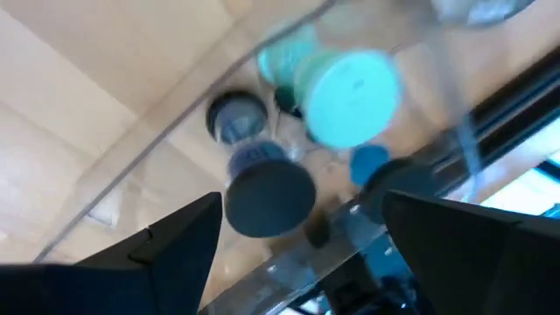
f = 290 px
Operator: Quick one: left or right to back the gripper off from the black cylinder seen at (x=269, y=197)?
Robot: Right
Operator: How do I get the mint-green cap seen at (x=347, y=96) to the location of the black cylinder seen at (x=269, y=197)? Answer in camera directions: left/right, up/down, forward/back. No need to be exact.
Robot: 3cm to the left, then 4cm down, then 2cm forward
